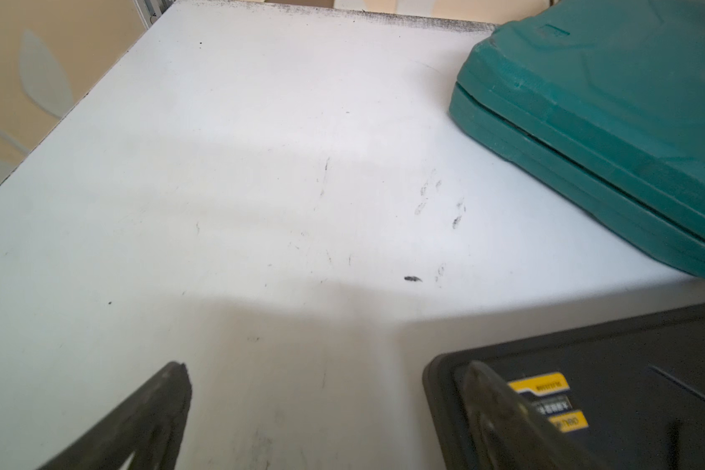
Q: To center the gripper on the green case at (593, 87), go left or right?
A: Right.
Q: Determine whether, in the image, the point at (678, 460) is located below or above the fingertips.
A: Below.
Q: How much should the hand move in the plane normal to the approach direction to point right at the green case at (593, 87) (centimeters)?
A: Right 15.8 cm; up 7.8 cm.
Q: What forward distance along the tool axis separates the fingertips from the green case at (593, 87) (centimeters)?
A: About 11.9 cm.
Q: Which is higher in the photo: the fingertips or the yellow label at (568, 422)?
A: The fingertips.
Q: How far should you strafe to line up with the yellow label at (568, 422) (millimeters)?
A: Right 91 mm.
